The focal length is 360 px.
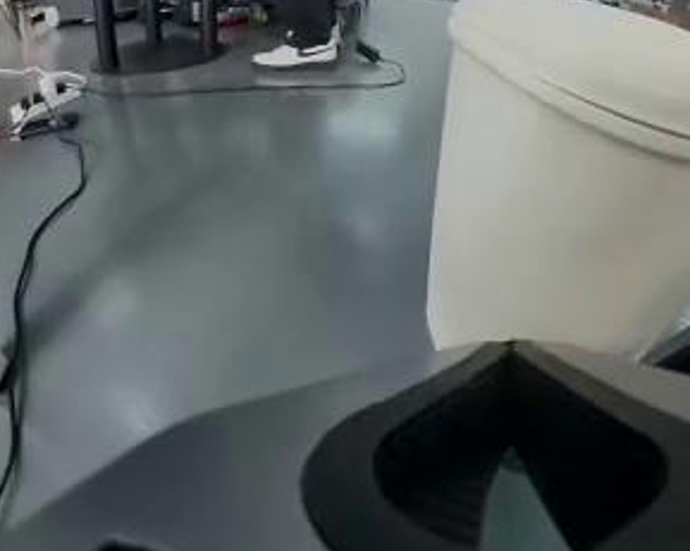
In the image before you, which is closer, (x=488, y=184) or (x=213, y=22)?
(x=488, y=184)

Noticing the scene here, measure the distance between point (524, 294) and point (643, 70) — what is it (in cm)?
17.1

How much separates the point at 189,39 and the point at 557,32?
6.323 feet

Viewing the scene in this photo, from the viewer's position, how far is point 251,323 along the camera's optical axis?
0.516m

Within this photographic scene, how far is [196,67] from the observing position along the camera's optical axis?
1248 millimetres

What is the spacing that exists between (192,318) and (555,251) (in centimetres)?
47.1

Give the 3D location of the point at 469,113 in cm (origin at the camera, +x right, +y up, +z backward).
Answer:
(8.2, 11.3, -22.5)

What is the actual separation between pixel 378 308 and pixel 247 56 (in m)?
1.326

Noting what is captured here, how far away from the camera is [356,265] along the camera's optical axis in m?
0.580

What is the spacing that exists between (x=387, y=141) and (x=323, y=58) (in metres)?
0.622

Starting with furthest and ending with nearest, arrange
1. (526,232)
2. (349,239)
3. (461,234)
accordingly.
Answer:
(349,239) > (461,234) > (526,232)

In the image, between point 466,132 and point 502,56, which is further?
point 466,132

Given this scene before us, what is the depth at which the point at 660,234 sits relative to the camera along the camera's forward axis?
13.6 centimetres

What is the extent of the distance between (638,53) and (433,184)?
0.643m

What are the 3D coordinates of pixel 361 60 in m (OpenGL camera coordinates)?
(0.014, 0.872, -1.358)

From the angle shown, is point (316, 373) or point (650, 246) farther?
point (316, 373)

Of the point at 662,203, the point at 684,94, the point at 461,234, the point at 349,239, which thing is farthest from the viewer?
the point at 349,239

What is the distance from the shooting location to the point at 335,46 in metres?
1.214

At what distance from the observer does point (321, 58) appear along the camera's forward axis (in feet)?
4.015

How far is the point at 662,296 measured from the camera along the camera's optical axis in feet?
0.572

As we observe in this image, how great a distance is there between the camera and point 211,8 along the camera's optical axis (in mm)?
1246

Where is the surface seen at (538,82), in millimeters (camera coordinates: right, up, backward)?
(87, 90, -135)

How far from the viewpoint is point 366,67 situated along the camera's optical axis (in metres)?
1.294
